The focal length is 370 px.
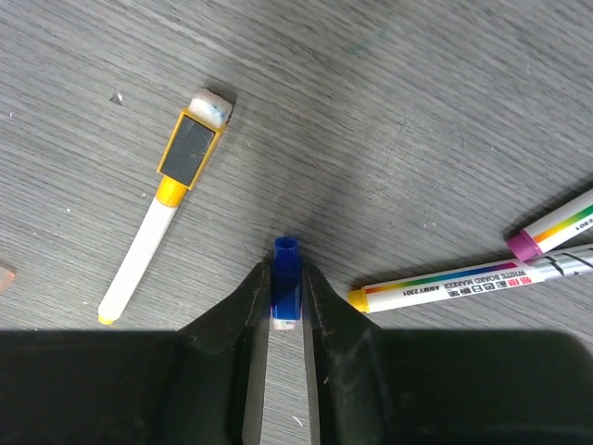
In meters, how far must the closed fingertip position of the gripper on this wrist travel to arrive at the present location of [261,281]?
0.032

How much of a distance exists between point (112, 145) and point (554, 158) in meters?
0.151

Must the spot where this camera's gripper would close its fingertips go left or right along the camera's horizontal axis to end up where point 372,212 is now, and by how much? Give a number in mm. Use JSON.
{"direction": "right", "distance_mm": 32}

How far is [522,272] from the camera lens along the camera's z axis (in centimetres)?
13.3

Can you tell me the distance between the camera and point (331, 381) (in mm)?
52

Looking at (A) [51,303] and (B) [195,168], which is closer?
(B) [195,168]

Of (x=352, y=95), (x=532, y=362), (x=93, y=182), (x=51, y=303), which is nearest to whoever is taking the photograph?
(x=532, y=362)

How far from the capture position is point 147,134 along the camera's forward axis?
0.408 ft

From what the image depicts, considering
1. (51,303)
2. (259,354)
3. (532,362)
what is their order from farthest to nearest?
(51,303)
(259,354)
(532,362)

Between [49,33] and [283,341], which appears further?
[283,341]

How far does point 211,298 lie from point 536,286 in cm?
13.6

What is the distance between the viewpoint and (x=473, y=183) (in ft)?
0.413

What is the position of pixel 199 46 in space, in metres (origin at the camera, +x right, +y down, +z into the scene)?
(-0.028, -0.054, 0.109)

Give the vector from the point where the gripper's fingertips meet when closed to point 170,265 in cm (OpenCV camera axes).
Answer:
(-4.9, -0.2, 0.3)

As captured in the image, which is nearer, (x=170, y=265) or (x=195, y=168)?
(x=195, y=168)

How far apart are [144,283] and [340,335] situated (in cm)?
11.1

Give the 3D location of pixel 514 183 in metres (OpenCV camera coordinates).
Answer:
(0.077, -0.015, 0.125)

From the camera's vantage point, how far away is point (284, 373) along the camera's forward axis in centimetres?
18.3

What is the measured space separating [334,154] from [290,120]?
18mm

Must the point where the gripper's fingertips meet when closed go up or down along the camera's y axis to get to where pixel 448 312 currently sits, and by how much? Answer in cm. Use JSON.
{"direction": "down", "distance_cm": 1.9}

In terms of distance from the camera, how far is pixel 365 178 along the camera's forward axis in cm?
12.8

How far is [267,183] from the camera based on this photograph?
5.15 inches

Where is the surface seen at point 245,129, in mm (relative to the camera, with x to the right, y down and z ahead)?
(-15, -32, 121)

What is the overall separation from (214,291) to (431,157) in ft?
0.336

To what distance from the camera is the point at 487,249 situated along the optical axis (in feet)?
0.457

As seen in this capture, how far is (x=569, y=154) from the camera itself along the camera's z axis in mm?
119

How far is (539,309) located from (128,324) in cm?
18.4
